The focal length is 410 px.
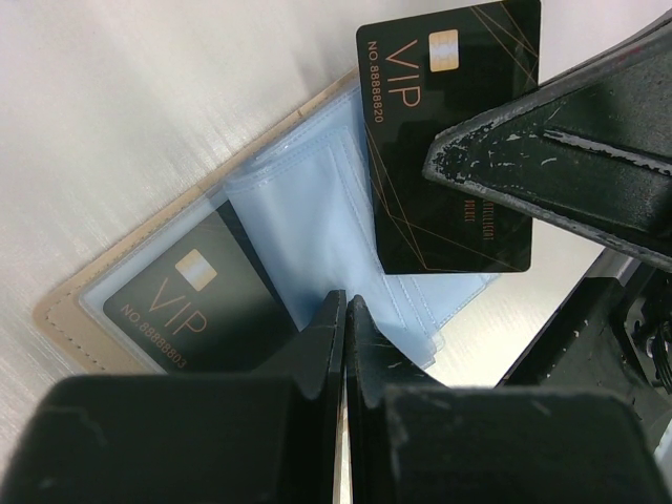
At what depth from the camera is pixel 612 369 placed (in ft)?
0.792

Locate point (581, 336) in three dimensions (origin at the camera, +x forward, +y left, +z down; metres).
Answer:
(0.228, -0.135, 0.047)

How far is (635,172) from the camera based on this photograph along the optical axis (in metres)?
0.114

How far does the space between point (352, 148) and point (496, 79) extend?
1.98 inches

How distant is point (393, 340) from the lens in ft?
0.526

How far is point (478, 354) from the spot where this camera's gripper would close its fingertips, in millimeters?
83

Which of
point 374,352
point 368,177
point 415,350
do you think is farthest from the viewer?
point 415,350

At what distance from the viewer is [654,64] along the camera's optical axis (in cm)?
10.3

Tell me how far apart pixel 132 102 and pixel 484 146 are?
0.107m

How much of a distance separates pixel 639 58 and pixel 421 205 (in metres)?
0.070

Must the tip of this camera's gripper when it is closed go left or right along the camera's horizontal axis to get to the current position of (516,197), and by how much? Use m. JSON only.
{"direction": "right", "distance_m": 0.053}

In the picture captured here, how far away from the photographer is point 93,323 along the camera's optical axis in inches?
4.58

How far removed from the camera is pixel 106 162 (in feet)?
0.389

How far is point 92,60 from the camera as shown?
0.382 feet

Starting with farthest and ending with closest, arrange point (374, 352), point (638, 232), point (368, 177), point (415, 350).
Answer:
point (415, 350)
point (368, 177)
point (638, 232)
point (374, 352)

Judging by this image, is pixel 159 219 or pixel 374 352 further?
pixel 159 219

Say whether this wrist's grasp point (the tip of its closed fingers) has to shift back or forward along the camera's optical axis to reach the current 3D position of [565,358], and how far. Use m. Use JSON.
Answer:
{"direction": "forward", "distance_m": 0.073}

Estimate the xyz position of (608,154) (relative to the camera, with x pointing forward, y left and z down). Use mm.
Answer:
(114, -75, -28)

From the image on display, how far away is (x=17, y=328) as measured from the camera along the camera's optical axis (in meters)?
0.109

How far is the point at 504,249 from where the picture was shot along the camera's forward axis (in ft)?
0.465

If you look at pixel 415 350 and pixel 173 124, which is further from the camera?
pixel 415 350

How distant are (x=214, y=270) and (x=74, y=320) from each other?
4.1cm

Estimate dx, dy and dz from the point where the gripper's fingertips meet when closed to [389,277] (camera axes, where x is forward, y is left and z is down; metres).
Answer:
(0.008, -0.017, -0.010)

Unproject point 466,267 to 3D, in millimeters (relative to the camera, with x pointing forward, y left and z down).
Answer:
(147, -45, 5)

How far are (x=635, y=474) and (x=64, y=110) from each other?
0.141 meters

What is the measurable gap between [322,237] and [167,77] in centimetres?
7.0

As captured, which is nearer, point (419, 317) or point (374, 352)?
point (374, 352)
